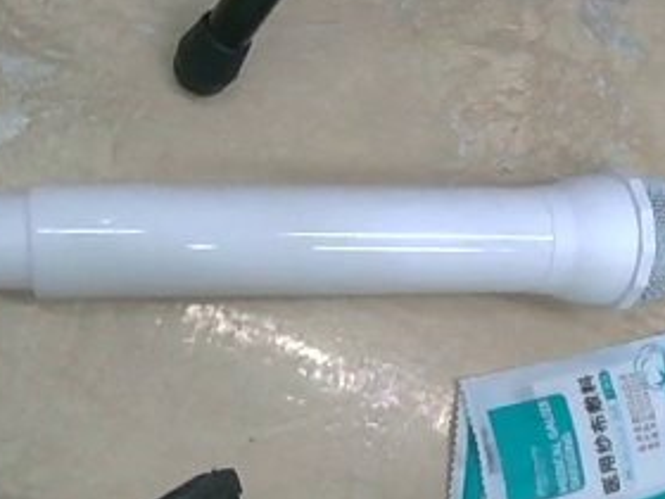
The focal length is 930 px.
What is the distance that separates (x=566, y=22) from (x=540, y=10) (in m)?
0.011

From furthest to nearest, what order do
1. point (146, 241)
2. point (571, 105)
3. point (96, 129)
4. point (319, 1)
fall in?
point (571, 105) > point (319, 1) > point (96, 129) > point (146, 241)

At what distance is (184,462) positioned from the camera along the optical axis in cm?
28.8

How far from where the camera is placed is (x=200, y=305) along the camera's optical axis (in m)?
0.296

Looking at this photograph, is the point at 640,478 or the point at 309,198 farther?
the point at 640,478

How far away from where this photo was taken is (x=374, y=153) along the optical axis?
31.9 cm

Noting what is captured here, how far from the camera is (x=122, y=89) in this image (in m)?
0.299

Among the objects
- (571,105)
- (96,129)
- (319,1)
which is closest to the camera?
(96,129)

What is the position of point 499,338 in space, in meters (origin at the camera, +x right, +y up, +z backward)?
(0.059, -0.031, -0.323)

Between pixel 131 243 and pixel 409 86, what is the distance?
115 millimetres

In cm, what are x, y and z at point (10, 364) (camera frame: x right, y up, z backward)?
(-8.9, -3.3, -27.9)

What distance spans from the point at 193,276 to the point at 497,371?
0.368 ft

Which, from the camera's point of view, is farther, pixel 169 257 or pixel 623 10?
pixel 623 10

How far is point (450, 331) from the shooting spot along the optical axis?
0.318 metres

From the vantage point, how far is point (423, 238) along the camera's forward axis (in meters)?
0.283

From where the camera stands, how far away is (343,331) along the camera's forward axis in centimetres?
30.7

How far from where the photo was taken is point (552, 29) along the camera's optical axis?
0.346 meters

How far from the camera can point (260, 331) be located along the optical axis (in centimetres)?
30.0

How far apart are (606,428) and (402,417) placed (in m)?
0.078

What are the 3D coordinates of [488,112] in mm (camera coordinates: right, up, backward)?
(56, 49, -334)

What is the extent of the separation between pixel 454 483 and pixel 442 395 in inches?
1.19

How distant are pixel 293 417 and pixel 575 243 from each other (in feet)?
0.347

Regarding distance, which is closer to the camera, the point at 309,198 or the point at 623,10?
the point at 309,198
